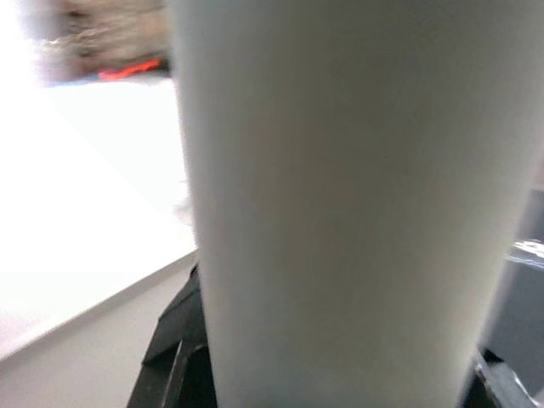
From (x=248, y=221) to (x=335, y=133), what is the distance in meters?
0.02

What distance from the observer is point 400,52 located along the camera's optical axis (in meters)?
0.04

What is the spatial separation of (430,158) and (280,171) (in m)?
0.02

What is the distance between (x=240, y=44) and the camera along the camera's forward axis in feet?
0.13

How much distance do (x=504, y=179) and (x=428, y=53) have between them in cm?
2.1

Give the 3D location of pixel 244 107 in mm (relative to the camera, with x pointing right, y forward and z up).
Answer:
(-3, 43, 12)

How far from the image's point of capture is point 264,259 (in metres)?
0.05

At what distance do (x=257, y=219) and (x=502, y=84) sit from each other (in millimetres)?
35

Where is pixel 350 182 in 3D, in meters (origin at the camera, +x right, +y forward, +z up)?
(0.011, 0.043, 0.002)

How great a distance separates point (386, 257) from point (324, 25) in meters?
0.03

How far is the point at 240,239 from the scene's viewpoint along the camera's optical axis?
0.167 feet

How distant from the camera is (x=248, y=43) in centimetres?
3.9

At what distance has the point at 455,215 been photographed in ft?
0.15

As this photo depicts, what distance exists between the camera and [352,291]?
0.163 ft

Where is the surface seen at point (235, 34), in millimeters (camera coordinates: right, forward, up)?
(-4, 40, 20)

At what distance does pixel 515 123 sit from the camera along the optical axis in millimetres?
42

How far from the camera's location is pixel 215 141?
0.153 ft
